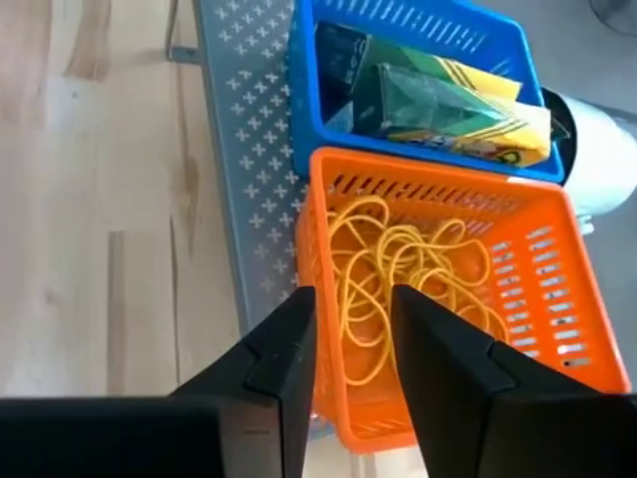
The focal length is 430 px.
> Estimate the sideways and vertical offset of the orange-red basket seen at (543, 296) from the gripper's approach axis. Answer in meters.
Move 0.11 m right and 0.06 m down.
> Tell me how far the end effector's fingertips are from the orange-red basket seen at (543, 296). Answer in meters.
Looks like 0.16 m.
